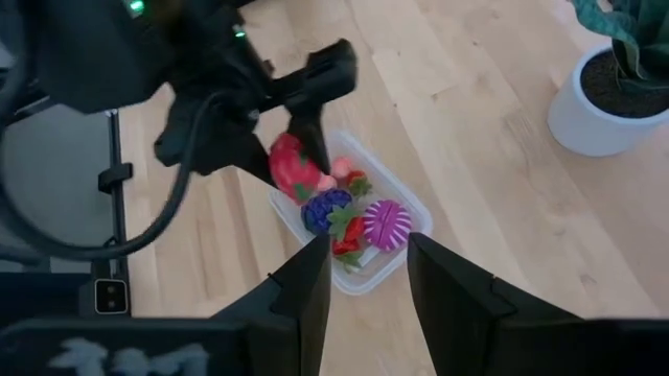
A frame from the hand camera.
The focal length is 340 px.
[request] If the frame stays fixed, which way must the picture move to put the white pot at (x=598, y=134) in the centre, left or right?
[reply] left
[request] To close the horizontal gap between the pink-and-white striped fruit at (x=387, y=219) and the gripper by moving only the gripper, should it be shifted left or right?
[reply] right
